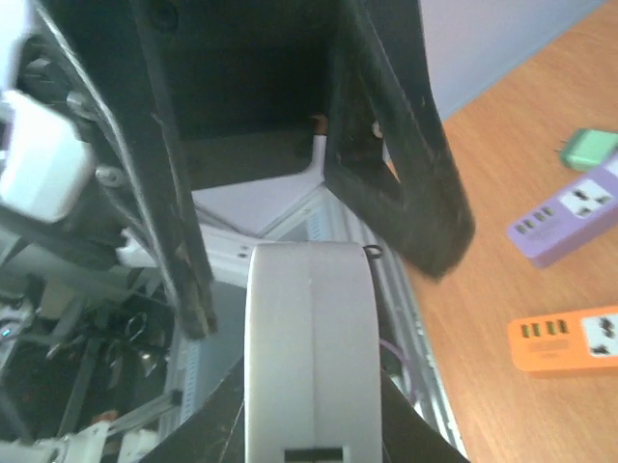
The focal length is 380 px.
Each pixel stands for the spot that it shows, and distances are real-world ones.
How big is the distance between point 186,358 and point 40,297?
256.8cm

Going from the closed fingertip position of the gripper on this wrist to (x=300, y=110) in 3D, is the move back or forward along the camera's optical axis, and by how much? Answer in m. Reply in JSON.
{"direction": "forward", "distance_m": 0.041}

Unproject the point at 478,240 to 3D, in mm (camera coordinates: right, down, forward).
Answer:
(214, 15, 471)

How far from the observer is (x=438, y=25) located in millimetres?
554

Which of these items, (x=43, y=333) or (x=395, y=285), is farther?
(x=43, y=333)

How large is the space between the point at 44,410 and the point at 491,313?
11.403 feet

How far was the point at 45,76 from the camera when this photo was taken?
196 millimetres

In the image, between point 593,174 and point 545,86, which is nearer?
point 593,174

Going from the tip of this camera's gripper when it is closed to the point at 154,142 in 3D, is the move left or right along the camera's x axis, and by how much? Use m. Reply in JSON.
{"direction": "left", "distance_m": 0.029}

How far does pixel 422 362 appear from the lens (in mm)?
457

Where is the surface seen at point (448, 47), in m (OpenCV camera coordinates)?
(0.218, -0.278, 0.578)

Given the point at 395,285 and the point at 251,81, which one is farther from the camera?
the point at 395,285

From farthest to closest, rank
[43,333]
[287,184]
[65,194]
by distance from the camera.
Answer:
1. [43,333]
2. [287,184]
3. [65,194]

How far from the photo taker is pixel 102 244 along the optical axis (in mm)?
393

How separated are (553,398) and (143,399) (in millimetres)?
2819

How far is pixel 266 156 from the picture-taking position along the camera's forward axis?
141mm

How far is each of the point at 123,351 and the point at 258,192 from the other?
2.902 m

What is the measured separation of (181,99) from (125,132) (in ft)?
0.164

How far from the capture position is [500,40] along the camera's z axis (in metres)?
0.575

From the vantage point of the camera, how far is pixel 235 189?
751mm

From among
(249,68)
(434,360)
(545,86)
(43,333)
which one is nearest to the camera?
(249,68)

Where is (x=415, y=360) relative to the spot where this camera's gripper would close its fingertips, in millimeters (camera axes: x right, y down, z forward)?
(133, 128, 368)

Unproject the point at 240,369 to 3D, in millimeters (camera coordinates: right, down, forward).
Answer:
(-12, 25, 67)

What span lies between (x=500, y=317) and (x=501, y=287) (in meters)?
0.034

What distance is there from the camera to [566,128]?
45.5cm

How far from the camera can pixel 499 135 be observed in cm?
51.9

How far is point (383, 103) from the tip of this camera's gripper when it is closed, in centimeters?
6.8
